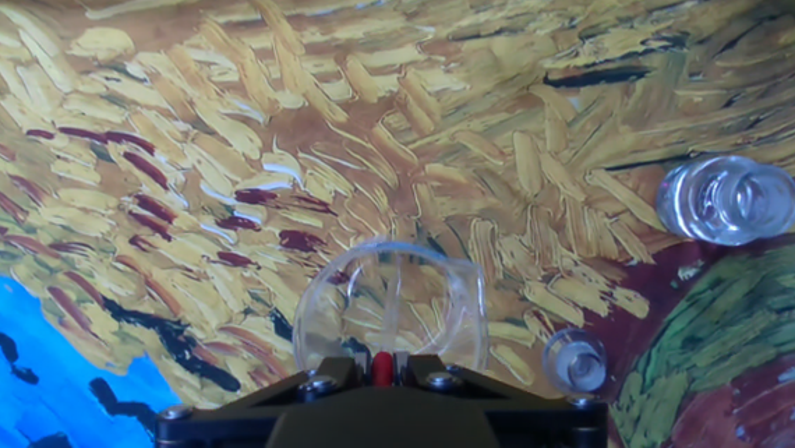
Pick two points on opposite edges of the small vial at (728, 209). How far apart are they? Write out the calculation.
Real span ≈ 4.5 cm
Endpoints: (728, 157), (728, 244)
Span in the image = 244 - 157 = 87 px
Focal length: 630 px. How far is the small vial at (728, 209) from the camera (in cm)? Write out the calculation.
Depth = focal length · real span / span in the image = 630 · 4.5 / 87 = 32.6 cm
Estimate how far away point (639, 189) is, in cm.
37.9
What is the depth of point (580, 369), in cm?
36.9
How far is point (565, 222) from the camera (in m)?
0.38
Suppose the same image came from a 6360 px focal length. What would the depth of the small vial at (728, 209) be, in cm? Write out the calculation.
Depth = focal length · real span / span in the image = 6360 · 4.5 / 87 = 329.0 cm
